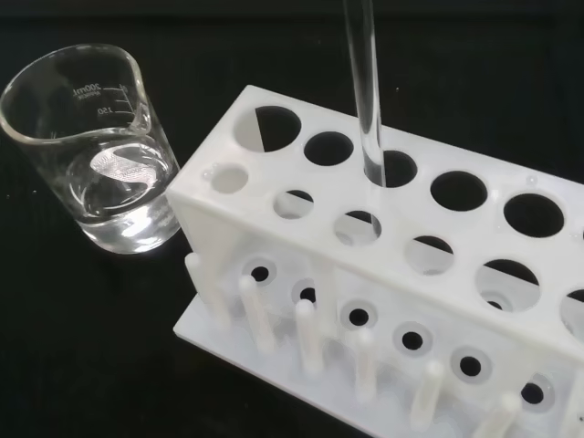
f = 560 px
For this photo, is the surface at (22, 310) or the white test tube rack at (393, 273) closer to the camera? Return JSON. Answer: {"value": "white test tube rack at (393, 273)"}
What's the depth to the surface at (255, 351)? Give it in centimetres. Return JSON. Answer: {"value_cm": 27.7}
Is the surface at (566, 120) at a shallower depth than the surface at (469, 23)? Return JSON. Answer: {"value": true}
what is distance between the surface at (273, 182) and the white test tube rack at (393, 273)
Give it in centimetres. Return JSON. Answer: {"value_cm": 6.4}
